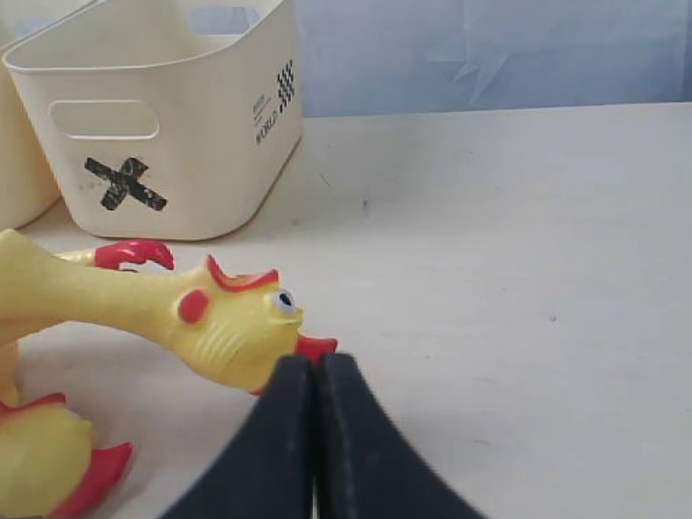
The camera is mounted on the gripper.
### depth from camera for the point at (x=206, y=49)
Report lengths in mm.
678 millimeters

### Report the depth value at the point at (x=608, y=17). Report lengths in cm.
73.2 centimeters

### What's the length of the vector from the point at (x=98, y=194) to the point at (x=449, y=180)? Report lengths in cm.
27.9 centimeters

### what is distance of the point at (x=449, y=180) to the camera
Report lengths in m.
0.567 meters

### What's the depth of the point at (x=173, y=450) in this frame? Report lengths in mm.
359 millimeters

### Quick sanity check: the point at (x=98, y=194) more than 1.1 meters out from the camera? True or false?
false

